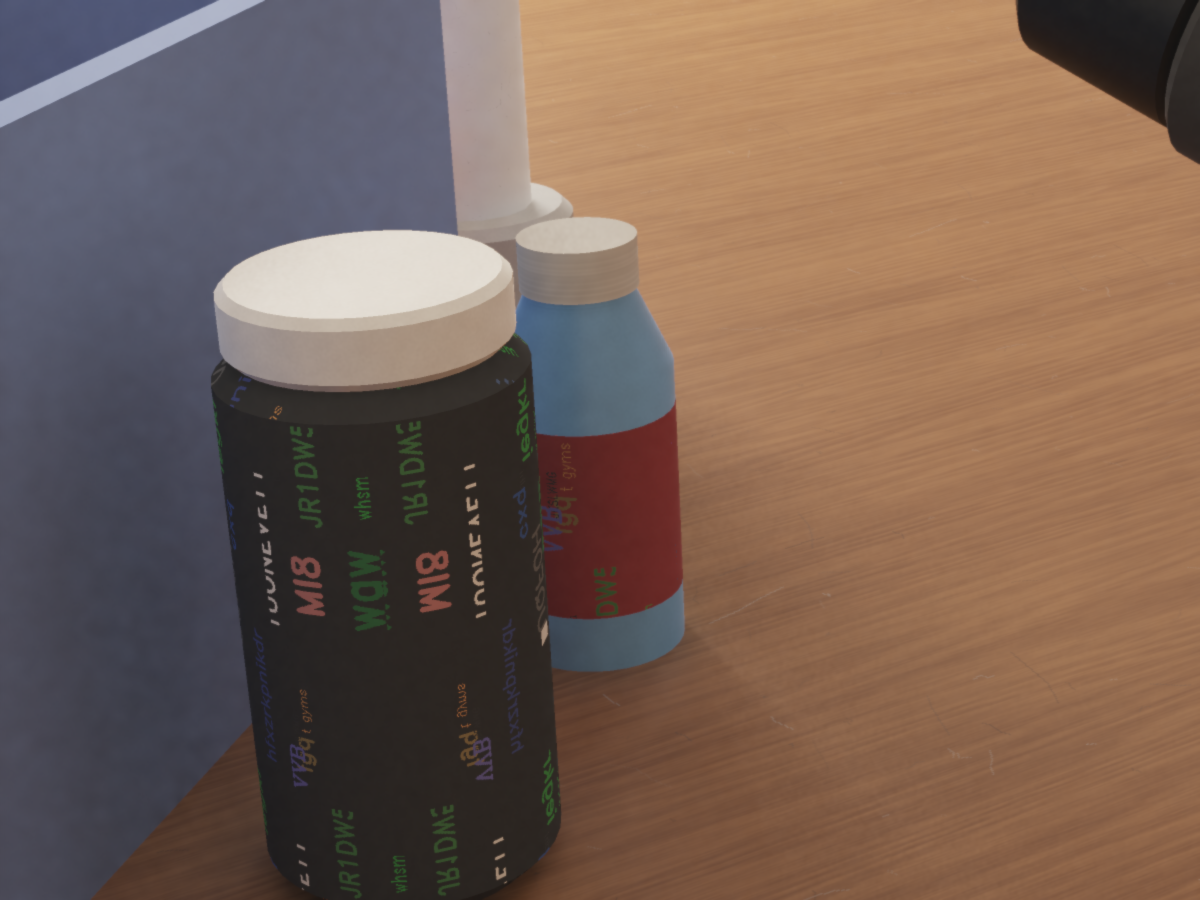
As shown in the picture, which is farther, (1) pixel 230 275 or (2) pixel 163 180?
(2) pixel 163 180

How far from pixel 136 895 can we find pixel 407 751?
0.080 metres

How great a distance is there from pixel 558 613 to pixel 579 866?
0.308ft

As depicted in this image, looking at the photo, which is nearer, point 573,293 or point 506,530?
point 506,530

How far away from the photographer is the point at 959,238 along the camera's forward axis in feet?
2.996

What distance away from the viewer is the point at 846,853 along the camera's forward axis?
51.0cm

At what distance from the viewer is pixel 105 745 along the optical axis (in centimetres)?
50.9

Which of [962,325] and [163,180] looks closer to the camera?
[163,180]

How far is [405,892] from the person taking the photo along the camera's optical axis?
1.597 feet

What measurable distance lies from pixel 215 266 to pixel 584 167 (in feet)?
1.667

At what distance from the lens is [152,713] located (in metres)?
0.529

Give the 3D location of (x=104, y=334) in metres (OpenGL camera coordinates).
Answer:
(-0.106, 0.025, -0.496)

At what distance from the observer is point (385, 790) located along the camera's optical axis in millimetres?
477

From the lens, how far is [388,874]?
485 millimetres

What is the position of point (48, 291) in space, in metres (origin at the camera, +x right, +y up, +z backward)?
(-0.112, 0.032, -0.473)

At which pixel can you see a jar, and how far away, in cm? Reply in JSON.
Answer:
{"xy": [389, 563], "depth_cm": 45.8}

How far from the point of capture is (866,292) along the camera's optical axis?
0.859m

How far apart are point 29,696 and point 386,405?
10.1cm
